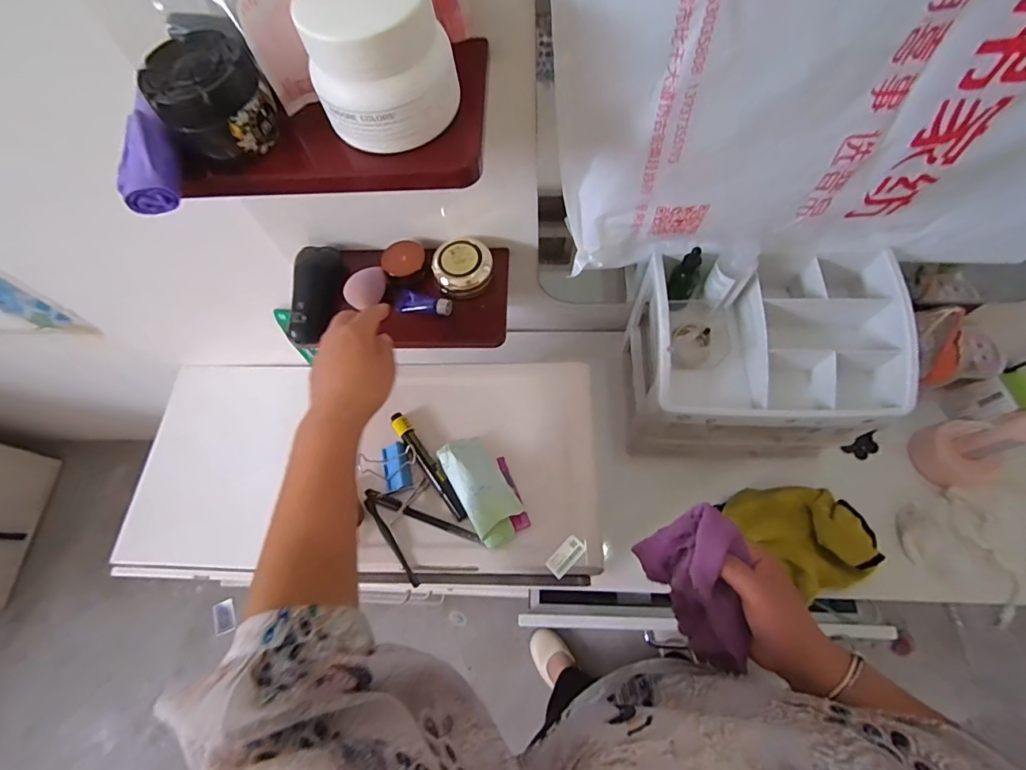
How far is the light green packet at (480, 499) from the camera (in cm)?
46.7
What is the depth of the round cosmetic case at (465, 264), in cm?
53.7
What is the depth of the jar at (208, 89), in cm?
30.0
